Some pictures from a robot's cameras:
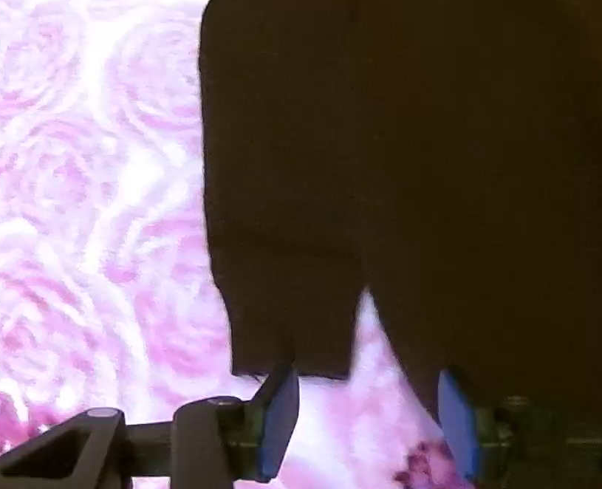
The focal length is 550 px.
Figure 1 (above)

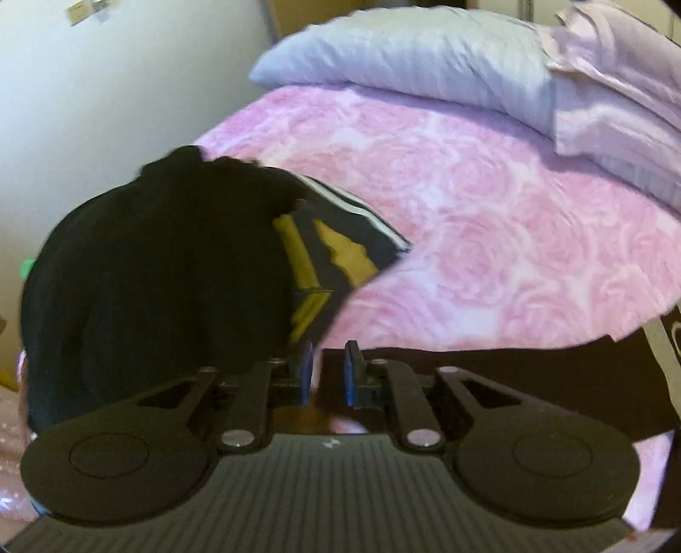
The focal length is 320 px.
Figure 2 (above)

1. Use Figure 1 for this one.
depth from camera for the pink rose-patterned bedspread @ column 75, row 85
Approximately 373 mm.
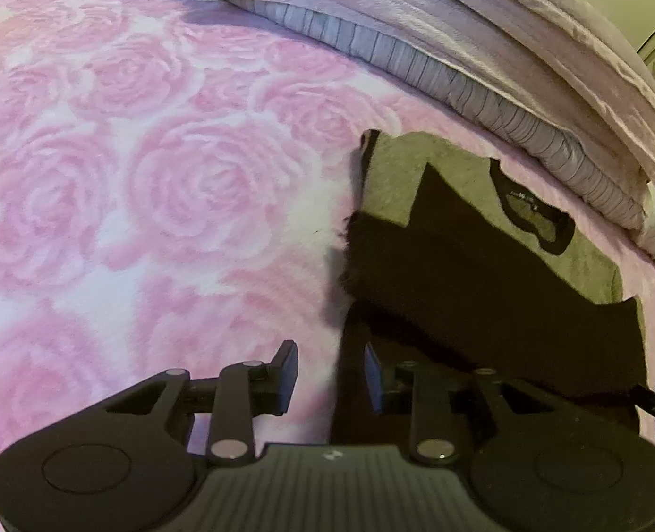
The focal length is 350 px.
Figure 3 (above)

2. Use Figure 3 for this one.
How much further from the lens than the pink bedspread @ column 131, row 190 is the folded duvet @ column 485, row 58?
Approximately 142 mm.
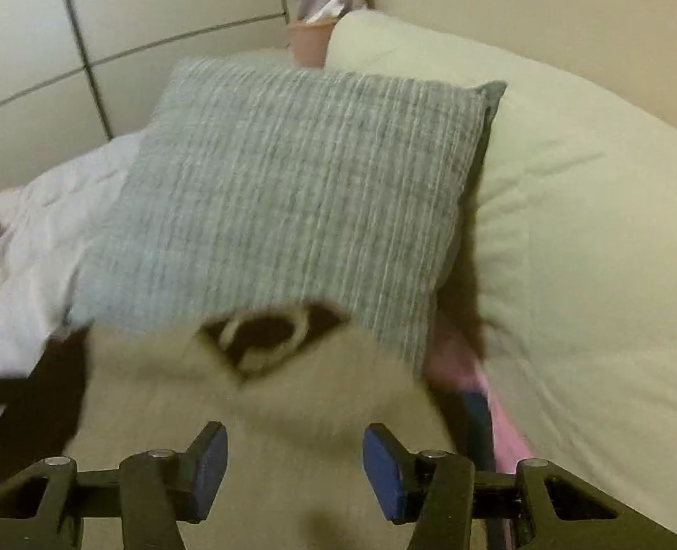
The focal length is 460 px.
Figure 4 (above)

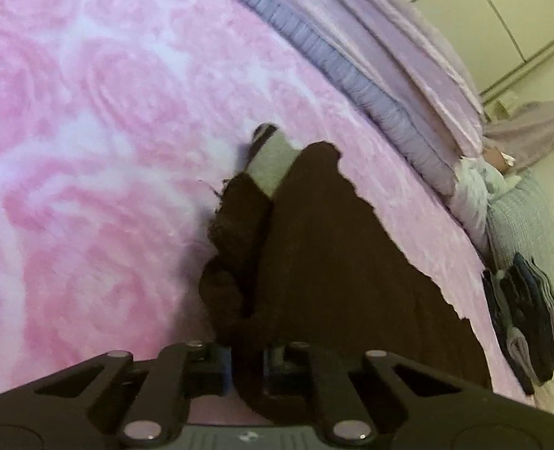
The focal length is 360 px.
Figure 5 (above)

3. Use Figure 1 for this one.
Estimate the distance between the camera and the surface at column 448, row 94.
Approximately 302 mm.
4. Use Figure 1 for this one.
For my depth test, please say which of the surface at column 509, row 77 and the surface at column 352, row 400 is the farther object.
The surface at column 509, row 77.
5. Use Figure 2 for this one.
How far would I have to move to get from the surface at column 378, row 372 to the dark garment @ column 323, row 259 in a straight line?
Approximately 191 mm.
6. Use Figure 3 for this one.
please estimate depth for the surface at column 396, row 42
Approximately 345 mm.
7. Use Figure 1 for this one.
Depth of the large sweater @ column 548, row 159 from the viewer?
Approximately 277 mm.
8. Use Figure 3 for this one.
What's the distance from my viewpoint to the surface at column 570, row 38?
Approximately 282 mm.
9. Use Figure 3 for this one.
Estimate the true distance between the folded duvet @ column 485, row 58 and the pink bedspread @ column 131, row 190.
Approximately 401 mm.
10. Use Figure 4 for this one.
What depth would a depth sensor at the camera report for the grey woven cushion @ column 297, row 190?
Approximately 409 mm.
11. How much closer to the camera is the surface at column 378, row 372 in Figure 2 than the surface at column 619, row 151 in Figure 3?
261 mm.
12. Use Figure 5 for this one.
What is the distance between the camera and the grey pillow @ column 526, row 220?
Approximately 913 mm.
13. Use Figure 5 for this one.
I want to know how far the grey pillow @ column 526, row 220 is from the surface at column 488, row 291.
Approximately 304 mm.
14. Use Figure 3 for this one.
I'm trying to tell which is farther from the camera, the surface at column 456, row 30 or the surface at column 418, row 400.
The surface at column 456, row 30.
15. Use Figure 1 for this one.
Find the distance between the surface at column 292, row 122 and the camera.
Approximately 310 mm.
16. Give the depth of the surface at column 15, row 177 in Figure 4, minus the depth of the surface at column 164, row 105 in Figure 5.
1368 mm.
